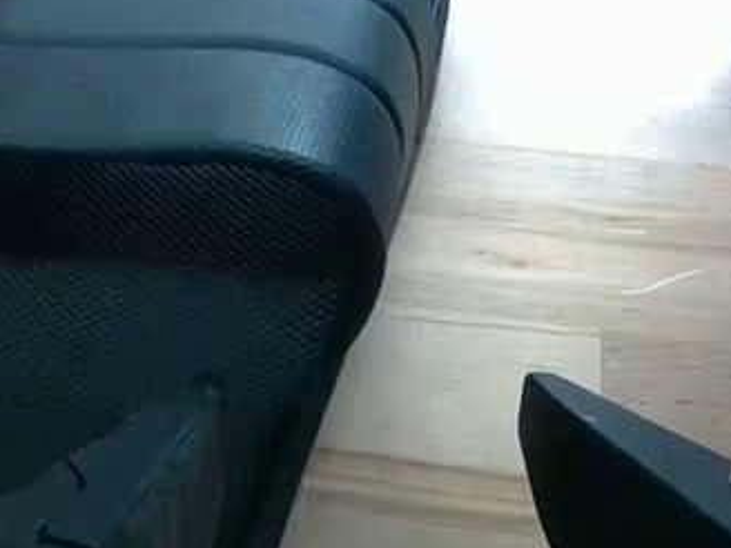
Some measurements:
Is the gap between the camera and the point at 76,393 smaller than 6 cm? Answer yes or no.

No

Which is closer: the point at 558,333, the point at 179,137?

point at 179,137

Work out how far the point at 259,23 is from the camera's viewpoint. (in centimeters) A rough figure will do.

12

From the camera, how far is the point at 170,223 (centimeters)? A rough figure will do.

12

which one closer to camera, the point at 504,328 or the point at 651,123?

point at 504,328

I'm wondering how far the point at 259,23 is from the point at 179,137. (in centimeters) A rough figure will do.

3

